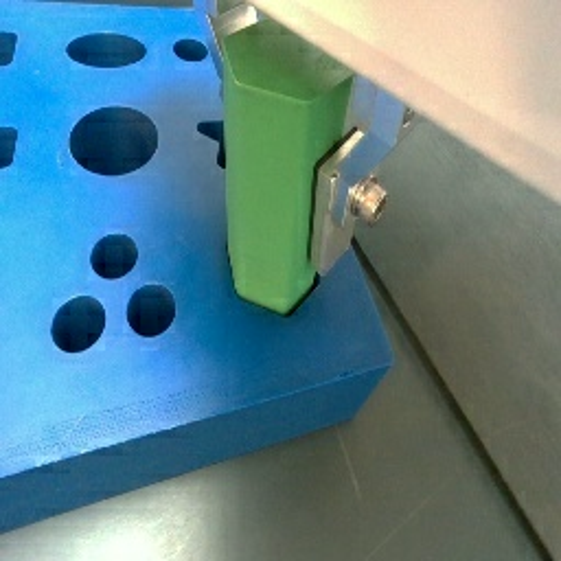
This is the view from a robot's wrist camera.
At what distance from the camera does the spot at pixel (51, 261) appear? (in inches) 5.9 in.
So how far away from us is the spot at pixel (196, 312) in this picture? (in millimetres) 150 mm.
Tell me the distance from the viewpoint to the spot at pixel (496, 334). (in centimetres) 18.2 cm.
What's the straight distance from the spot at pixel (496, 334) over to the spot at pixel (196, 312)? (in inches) 6.2 in.
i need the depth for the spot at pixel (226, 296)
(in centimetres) 15.5 cm.
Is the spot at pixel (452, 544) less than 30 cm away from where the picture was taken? Yes.
